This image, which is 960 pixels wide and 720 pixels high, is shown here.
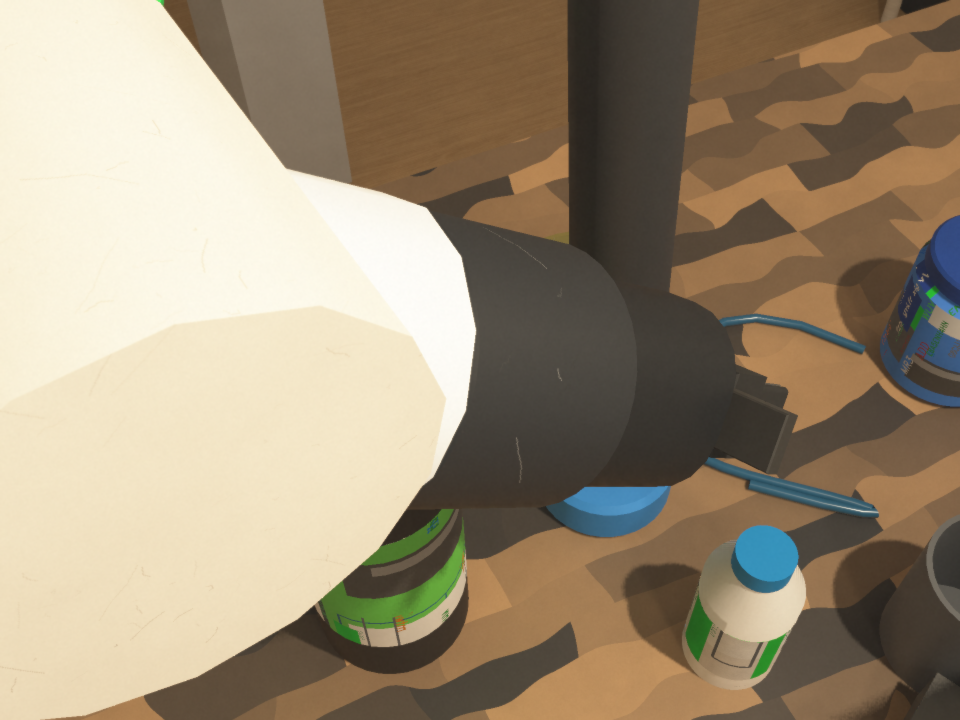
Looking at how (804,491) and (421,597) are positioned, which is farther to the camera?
(804,491)

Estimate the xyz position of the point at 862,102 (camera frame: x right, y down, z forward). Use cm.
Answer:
(31.5, -21.2, 88.8)

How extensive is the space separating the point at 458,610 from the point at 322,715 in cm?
9.4

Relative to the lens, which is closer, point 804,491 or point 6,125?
point 6,125

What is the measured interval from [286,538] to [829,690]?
483 mm

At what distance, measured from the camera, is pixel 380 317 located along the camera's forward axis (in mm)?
173

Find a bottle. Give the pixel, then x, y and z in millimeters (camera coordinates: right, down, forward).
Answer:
(744, 608), at (130, 122, 531)

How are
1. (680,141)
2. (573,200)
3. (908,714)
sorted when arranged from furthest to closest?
(908,714), (573,200), (680,141)

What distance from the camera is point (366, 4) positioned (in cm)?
228.0

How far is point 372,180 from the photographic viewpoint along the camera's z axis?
6.439ft

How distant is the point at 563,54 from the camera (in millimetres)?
2166

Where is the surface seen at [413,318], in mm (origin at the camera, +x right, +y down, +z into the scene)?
(-13, -8, 219)

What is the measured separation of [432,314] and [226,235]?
0.067m

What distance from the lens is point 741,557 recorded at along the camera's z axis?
1.709ft

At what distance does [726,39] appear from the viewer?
218.3 cm

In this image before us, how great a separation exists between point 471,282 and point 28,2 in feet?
0.335

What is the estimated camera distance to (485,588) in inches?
25.13

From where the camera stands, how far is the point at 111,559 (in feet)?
0.570
